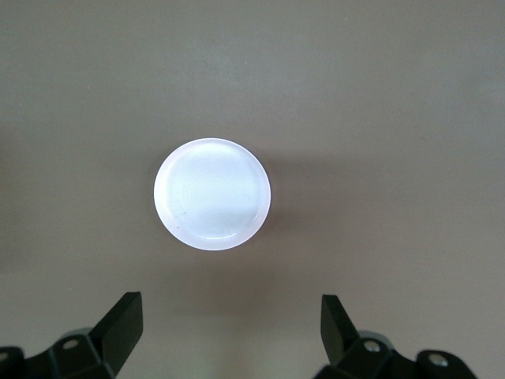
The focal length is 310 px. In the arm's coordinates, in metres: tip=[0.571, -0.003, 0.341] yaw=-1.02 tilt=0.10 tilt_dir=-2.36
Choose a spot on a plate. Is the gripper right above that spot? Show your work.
Plate: at (211, 185)
Going straight down, the gripper lands at: (240, 182)
Offset right in the picture ~ -0.048 m
Offset up in the picture ~ -0.004 m
Picture right, in the arm's axes = (cos(yaw), sin(yaw)) = (cos(-1.02), sin(-1.02)) = (0.523, -0.852)
Picture up, in the arm's axes = (-sin(yaw), cos(yaw)) = (0.852, 0.523)
Move = offset right * picture right + offset up * picture up = -0.048 * (0.523, -0.852) + (-0.004) * (0.852, 0.523) = (-0.029, 0.039) m
Goal = tip + move = (0.571, -0.003) + (-0.029, 0.039) = (0.542, 0.036) m
Length of the move = sqrt((-0.029)**2 + 0.039**2) = 0.049 m
Lined up (within 0.02 m)? 0.049 >= 0.02, so no
